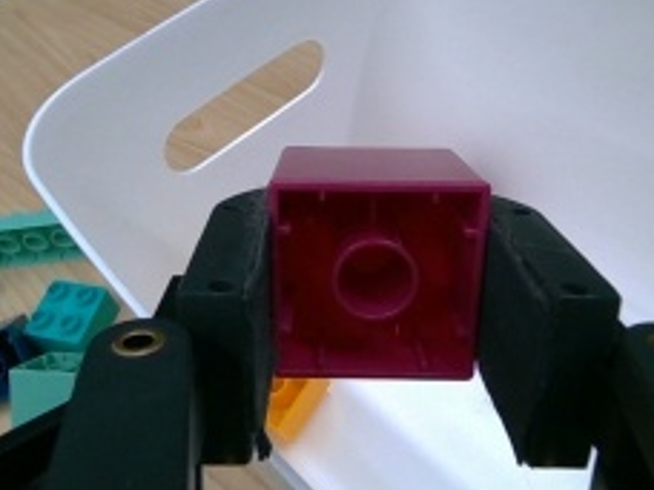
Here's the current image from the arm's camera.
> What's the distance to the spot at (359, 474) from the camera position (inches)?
Estimated at 9.9 in.
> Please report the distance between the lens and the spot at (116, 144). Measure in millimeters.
Close to 214 mm.
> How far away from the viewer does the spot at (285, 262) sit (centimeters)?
It's 9.7 cm away.
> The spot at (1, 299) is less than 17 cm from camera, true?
No
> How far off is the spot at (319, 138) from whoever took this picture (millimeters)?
It's 294 mm away.
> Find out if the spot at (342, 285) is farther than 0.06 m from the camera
Yes
